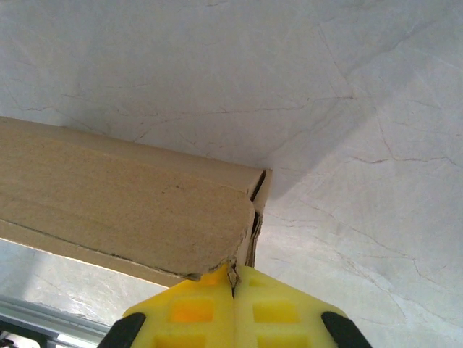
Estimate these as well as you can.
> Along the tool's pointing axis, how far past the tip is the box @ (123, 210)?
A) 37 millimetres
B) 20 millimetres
B
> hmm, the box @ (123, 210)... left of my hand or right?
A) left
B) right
A
